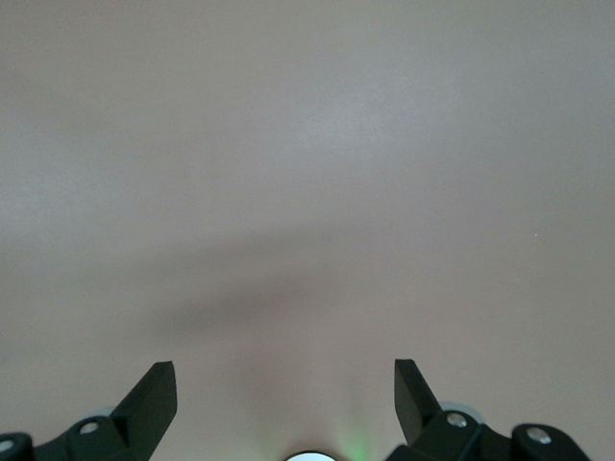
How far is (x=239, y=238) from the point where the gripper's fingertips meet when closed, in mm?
511

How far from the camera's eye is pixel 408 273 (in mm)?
668

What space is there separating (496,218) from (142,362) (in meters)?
0.701

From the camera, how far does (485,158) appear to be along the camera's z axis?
0.634 metres

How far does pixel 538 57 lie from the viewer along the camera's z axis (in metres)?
0.604

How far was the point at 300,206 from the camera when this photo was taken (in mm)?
651

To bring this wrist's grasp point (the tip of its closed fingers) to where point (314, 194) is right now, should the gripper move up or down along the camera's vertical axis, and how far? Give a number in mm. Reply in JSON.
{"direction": "up", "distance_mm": 125}

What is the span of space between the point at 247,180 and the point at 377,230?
0.243m

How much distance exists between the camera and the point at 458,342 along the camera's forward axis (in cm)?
69.0

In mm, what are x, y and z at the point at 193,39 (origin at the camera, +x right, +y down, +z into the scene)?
(-191, -315, 605)

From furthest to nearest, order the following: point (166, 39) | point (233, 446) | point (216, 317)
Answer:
point (233, 446) > point (216, 317) > point (166, 39)

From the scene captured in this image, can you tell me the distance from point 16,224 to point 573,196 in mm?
984

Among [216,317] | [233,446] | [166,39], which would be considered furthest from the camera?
[233,446]

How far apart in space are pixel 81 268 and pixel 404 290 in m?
0.588

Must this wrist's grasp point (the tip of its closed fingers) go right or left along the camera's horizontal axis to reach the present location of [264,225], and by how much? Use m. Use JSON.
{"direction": "left", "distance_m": 0.069}

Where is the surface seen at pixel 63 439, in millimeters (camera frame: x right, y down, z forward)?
(-68, 57, 102)

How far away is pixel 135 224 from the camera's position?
657 mm

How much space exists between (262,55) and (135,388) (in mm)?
591

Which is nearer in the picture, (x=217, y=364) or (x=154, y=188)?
(x=154, y=188)

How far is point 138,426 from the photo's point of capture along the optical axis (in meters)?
0.118

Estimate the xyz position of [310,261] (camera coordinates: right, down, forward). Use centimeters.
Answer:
(0.2, 5.3, 66.6)

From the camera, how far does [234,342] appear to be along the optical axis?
693 mm

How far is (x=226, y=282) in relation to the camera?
0.674 meters

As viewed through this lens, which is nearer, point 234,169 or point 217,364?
point 234,169

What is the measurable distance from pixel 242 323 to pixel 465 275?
1.362 ft

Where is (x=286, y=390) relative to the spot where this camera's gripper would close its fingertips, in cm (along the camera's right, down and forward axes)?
(-3.3, 24.4, 54.5)
